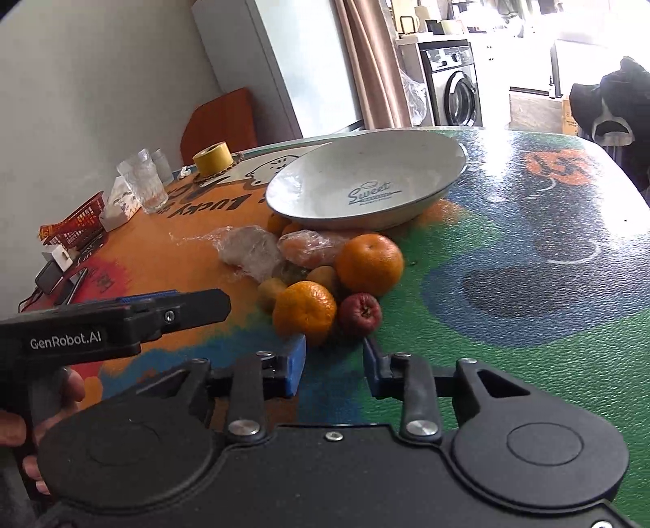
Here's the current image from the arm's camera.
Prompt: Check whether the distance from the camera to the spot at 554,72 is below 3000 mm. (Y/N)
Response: Y.

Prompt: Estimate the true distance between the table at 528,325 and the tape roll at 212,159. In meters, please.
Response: That's roughly 0.615 m.

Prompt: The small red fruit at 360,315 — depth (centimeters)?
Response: Roughly 17.0 cm.

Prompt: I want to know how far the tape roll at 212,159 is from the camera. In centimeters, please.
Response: About 56.9 cm.

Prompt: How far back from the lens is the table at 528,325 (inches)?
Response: About 5.9 in.

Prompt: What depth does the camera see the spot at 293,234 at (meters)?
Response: The spot at 293,234 sits about 0.221 m away.

